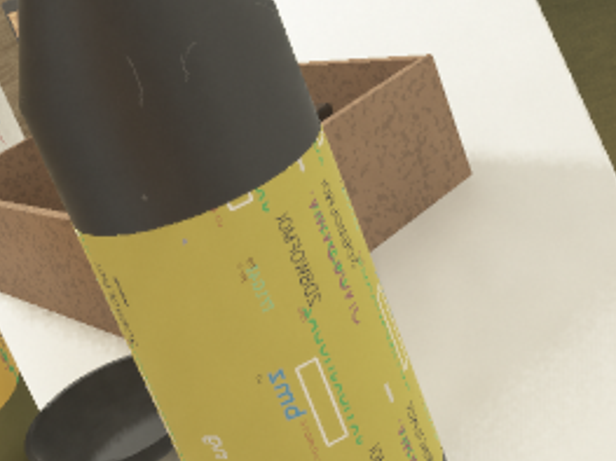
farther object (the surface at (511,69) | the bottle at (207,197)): the surface at (511,69)
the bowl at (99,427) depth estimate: 48 centimetres
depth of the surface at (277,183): 26 centimetres
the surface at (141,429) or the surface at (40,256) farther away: the surface at (40,256)
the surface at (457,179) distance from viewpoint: 60 centimetres
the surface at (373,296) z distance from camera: 30 centimetres
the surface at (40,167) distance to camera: 75 centimetres
